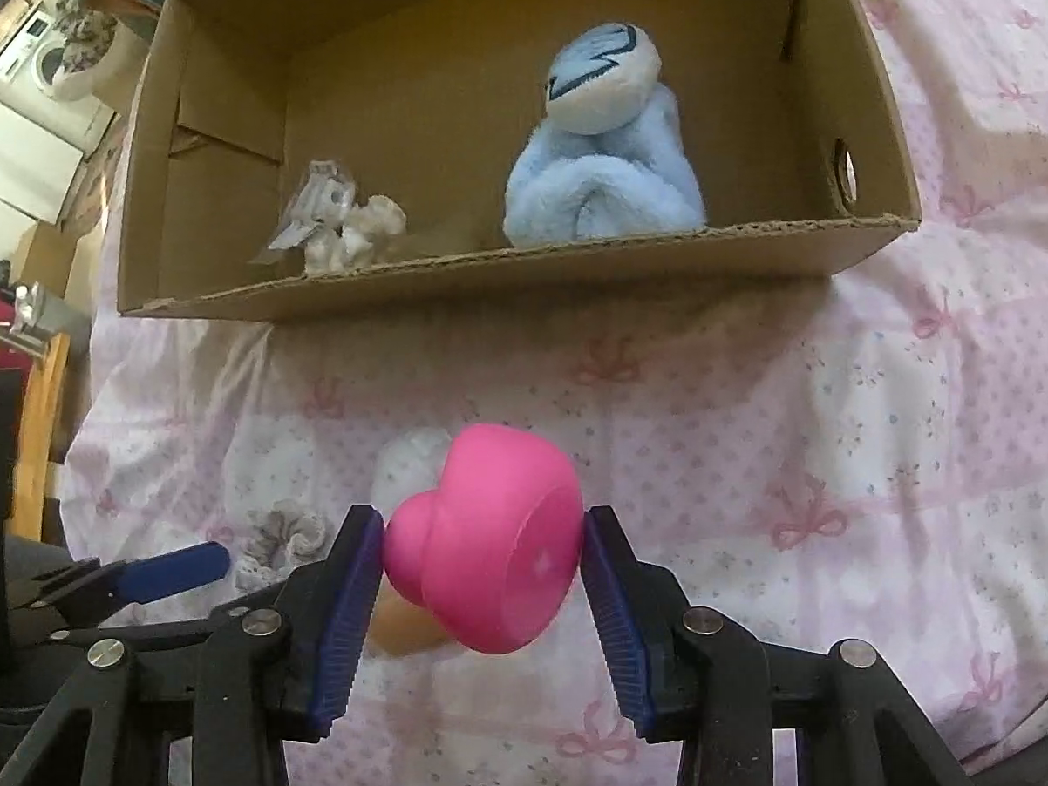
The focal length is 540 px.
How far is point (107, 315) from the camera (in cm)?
36.1
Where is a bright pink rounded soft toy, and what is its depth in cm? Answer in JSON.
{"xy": [486, 550], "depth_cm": 9.3}
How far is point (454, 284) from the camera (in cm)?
17.7
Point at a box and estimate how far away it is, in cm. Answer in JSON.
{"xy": [389, 27], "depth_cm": 25.3}
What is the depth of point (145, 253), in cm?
20.7
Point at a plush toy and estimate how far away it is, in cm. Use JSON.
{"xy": [602, 168], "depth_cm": 14.6}
